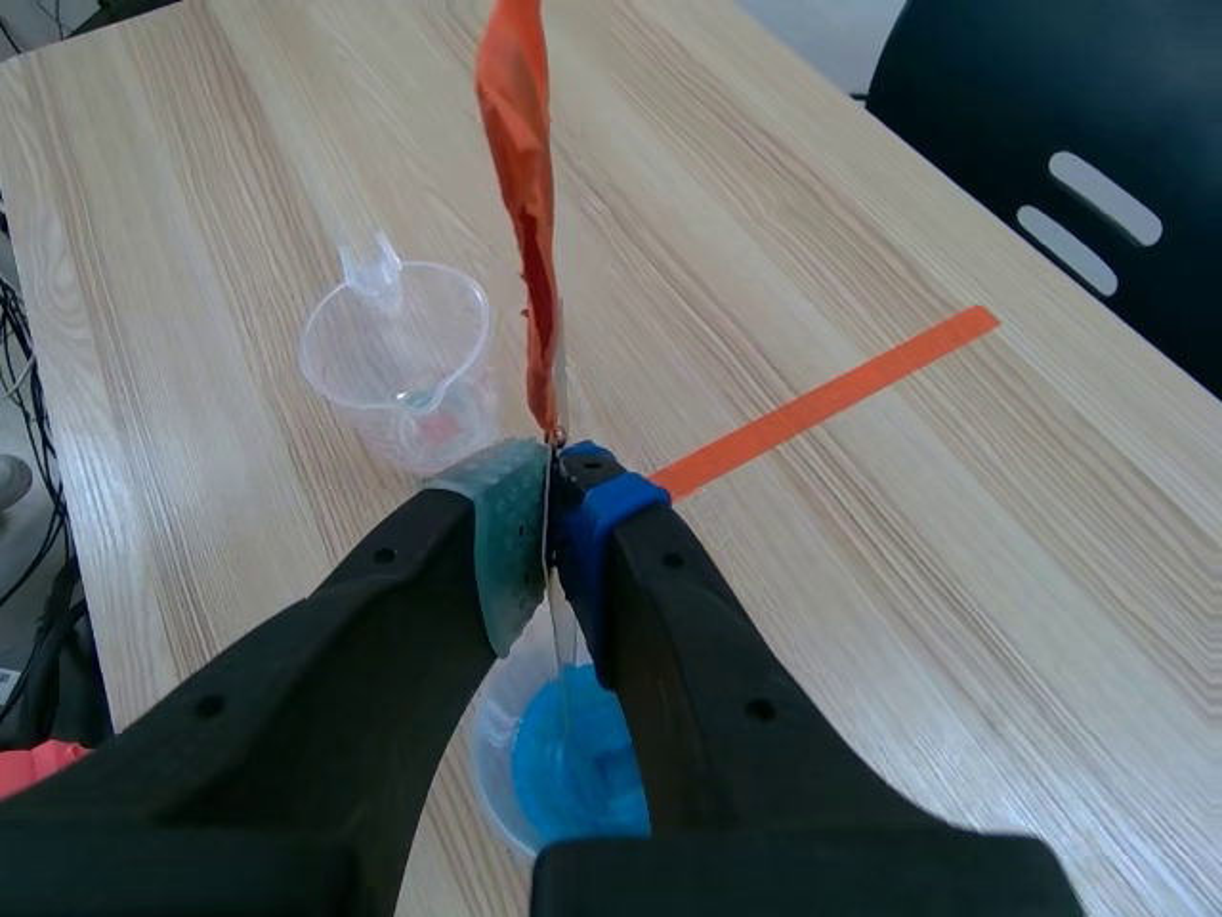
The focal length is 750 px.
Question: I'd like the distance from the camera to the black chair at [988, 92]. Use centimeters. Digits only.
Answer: 60.5

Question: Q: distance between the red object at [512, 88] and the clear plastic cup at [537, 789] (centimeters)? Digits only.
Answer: 29.7

